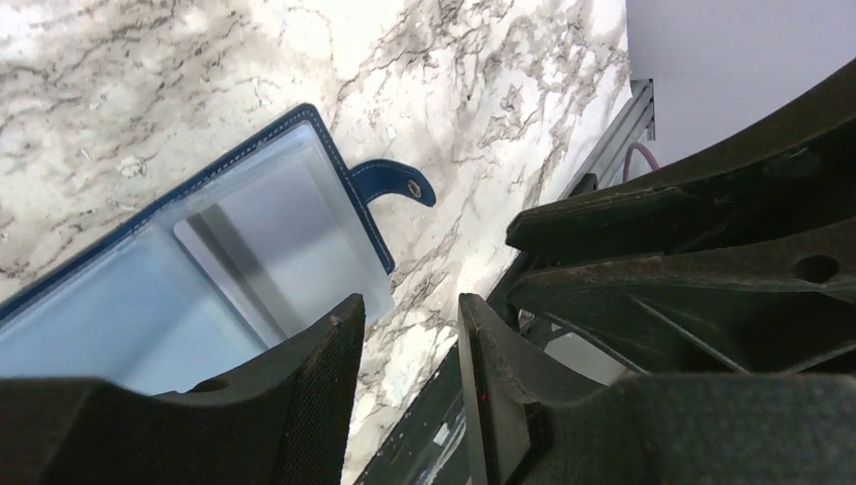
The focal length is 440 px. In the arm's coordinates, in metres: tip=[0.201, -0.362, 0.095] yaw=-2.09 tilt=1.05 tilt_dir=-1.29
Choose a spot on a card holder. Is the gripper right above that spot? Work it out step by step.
Card holder: at (236, 260)
Going straight down, the gripper lands at: (288, 269)
Error right in the image ≈ -0.022 m
Error up in the image ≈ 0.008 m
Image right, in the arm's axes = (cos(yaw), sin(yaw)) = (cos(-2.09), sin(-2.09)) = (-0.496, -0.868)
Image up, in the arm's axes = (-sin(yaw), cos(yaw)) = (0.868, -0.496)
Move = error right × image right + error up × image up = -0.022 × (-0.496, -0.868) + 0.008 × (0.868, -0.496) = (0.018, 0.015) m
New position = tip + move = (0.201, -0.362) + (0.018, 0.015) = (0.219, -0.347) m
Length of the move = √(0.018² + 0.015²) = 0.023 m
Lined up (within 0.02 m)? 0.023 ≥ 0.02, so no
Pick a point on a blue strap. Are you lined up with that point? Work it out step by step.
Blue strap: at (382, 177)
Going straight down, the gripper lands at: (288, 269)
Error right in the image ≈ 0.067 m
Error up in the image ≈ 0.037 m
Image right, in the arm's axes = (cos(yaw), sin(yaw)) = (cos(-2.09), sin(-2.09)) = (-0.496, -0.868)
Image up, in the arm's axes = (-sin(yaw), cos(yaw)) = (0.868, -0.496)
Move = error right × image right + error up × image up = 0.067 × (-0.496, -0.868) + 0.037 × (0.868, -0.496) = (-0.001, -0.077) m
New position = tip + move = (0.201, -0.362) + (-0.001, -0.077) = (0.200, -0.439) m
Length of the move = √((-0.001)² + (-0.077)²) = 0.077 m
Lined up (within 0.02 m)? 0.077 ≥ 0.02, so no
